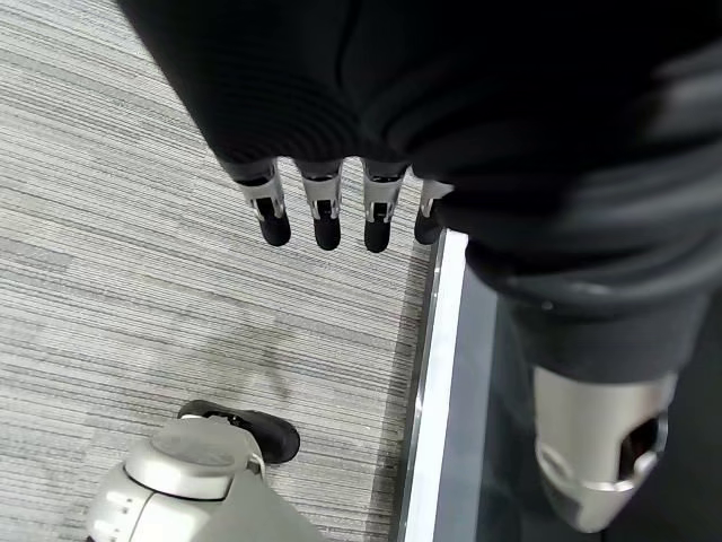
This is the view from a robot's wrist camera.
Question: How much distance lies between the spot at pixel (42, 503) and the spot at pixel (608, 455), point to point?
A. 269 mm B. 672 mm C. 425 mm D. 170 mm
Answer: B

Question: Depth to the spot at pixel (382, 239), please.
A. 187 mm B. 119 mm
Answer: A

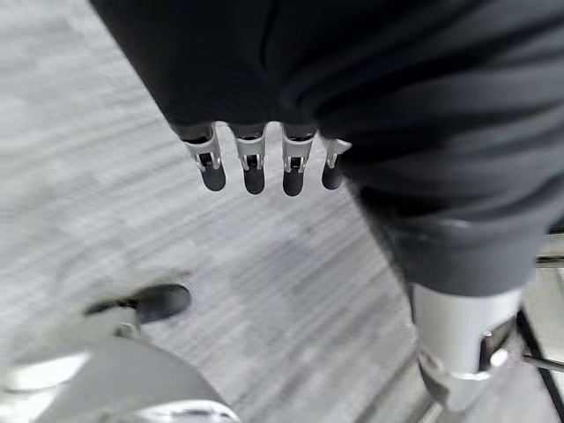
Question: How much distance lies between the spot at pixel (281, 331) and the spot at pixel (323, 405), point to point?
A. 350 mm B. 214 mm
Answer: B

Question: Depth to the spot at pixel (199, 118), please.
A. 53 mm B. 31 mm C. 93 mm D. 18 mm
Answer: C

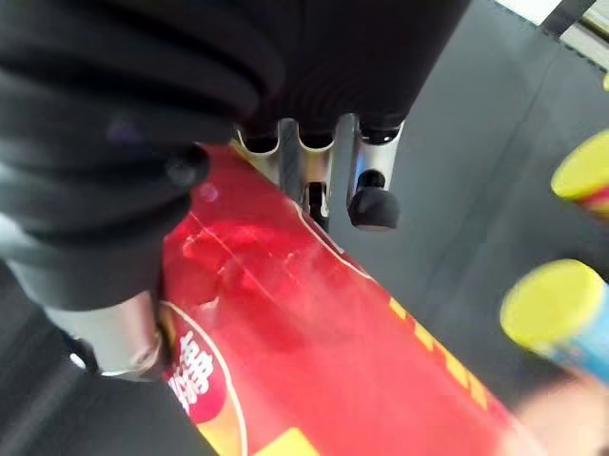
Question: How much distance lies between the spot at pixel (483, 287) and the spot at pixel (316, 367), point to point?
A. 435 mm B. 205 mm C. 299 mm D. 141 mm
Answer: A

Question: Depth to the spot at pixel (167, 311), please.
A. 20 mm B. 95 mm C. 44 mm
Answer: B

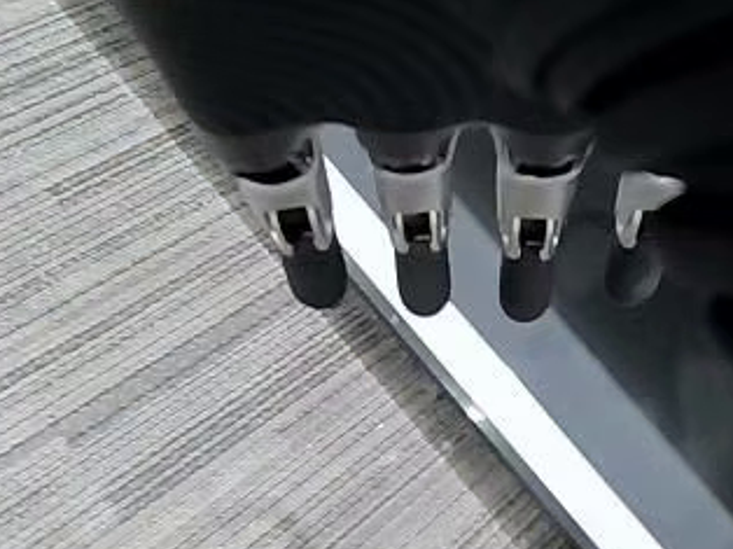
Question: How much distance lies between the spot at pixel (5, 272) and the spot at pixel (631, 127), point to point?
A. 695 mm B. 2929 mm C. 1427 mm
Answer: A

Question: Depth to the spot at pixel (299, 141), please.
A. 434 mm B. 819 mm C. 230 mm D. 122 mm
Answer: D

